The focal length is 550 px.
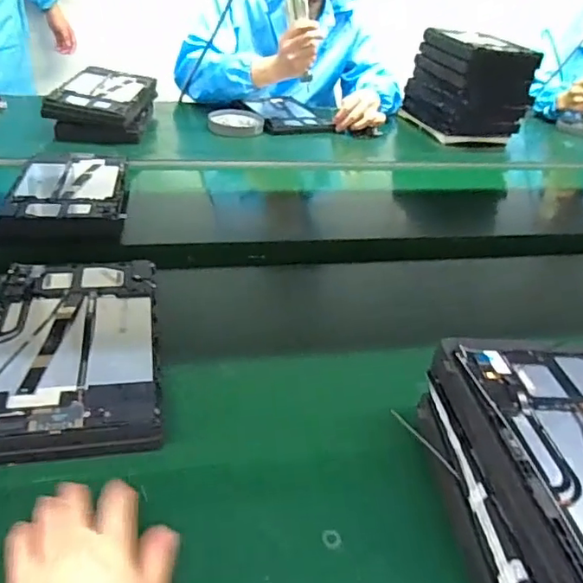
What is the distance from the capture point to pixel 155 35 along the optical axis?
5.790 ft

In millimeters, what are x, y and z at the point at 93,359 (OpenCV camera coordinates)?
(-170, 58, 467)

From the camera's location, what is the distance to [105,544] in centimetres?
32.1

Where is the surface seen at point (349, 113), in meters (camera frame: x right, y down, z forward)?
(0.119, -0.370, 1.123)

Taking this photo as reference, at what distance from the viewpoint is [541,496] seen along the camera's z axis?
0.316m

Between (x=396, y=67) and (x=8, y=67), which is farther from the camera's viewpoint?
(x=396, y=67)

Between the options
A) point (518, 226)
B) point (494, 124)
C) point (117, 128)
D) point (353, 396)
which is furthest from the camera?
point (518, 226)

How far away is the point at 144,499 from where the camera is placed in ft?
1.242

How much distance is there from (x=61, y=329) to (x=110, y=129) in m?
0.590

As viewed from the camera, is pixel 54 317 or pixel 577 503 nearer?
pixel 577 503

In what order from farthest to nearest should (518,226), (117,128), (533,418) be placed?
1. (518,226)
2. (117,128)
3. (533,418)

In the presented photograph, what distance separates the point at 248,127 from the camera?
3.520ft

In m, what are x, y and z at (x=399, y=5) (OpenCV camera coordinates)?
(0.333, -0.892, 1.671)

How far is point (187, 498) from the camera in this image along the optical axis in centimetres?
38.9

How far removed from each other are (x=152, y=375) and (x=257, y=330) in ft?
1.691

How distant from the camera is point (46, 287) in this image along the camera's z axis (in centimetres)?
54.4

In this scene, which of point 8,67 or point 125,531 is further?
point 8,67

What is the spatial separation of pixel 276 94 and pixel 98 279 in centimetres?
92.0

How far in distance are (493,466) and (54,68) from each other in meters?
1.913

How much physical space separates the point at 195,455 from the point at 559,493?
243mm

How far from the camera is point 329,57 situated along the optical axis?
1.328 metres

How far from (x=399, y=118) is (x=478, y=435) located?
1.082 meters

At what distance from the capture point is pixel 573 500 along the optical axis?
1.046 feet
